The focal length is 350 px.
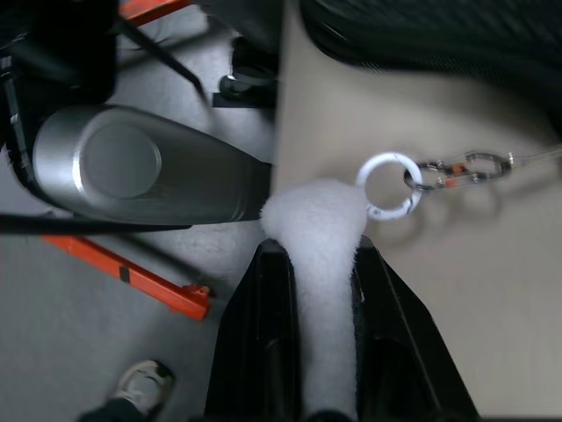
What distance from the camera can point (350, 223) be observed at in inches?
3.20

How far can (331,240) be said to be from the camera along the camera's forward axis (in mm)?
77

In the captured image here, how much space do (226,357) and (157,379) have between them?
0.923 meters

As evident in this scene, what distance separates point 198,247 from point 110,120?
2.128ft

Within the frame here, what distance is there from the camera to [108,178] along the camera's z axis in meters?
0.241

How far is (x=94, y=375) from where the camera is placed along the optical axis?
0.920 metres

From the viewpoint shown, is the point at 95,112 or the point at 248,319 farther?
the point at 95,112

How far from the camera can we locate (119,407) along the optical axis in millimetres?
777

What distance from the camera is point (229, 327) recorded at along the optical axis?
66mm

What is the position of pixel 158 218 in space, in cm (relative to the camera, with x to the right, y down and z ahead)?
(-9.9, 0.7, 29.0)

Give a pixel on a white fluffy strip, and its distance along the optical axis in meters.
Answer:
[320, 255], 0.075 meters

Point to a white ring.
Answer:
(391, 185)

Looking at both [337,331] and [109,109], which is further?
[109,109]

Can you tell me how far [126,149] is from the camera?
9.79 inches

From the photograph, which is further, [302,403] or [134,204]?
[134,204]

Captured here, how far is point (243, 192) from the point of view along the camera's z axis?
1.226ft

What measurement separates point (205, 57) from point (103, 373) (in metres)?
0.880

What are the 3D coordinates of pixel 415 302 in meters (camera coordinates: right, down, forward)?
(0.028, 0.019, 0.069)
